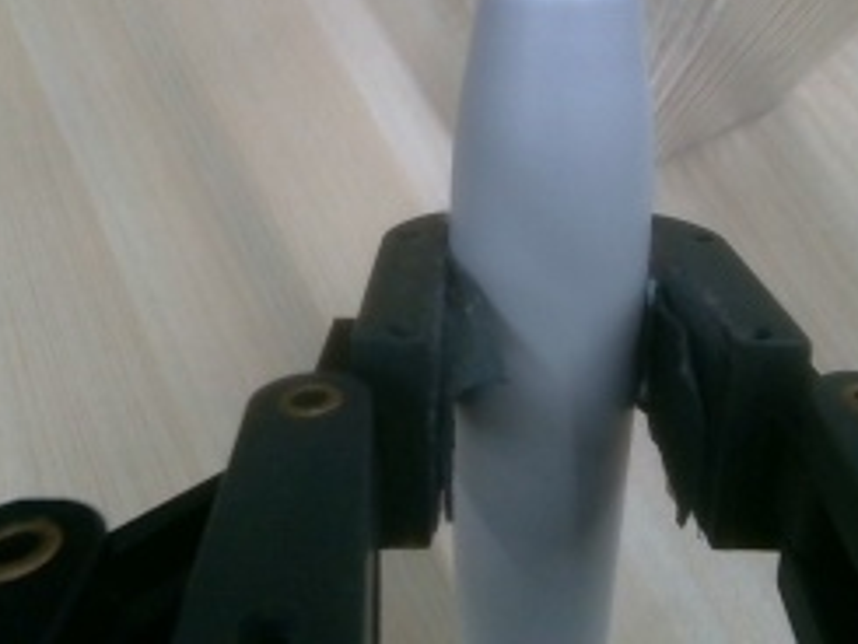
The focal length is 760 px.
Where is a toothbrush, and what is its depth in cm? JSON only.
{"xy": [551, 180], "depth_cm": 8.3}
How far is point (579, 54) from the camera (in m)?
0.080
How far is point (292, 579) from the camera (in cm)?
5.0
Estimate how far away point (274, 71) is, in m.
0.229
